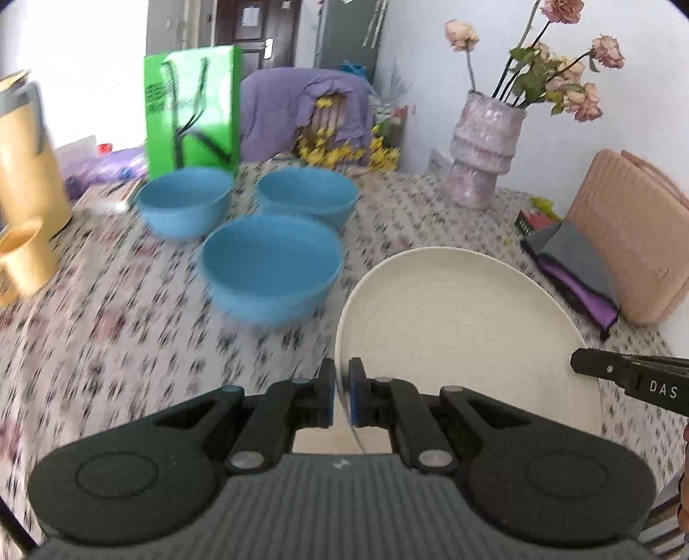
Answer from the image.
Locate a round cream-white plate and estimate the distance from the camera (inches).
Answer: (465, 328), 8.5 inches
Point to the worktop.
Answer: (108, 336)
